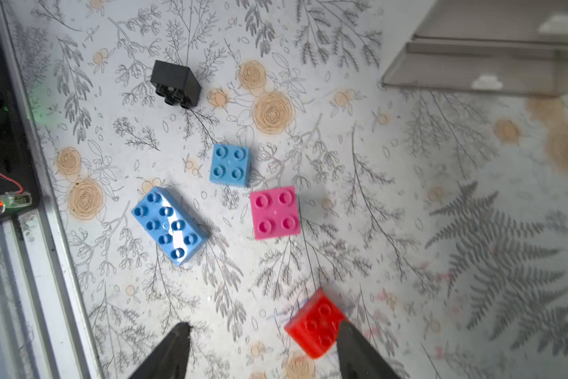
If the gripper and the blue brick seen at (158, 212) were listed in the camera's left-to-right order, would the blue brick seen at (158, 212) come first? yes
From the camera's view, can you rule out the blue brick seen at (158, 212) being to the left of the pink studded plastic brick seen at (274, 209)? no
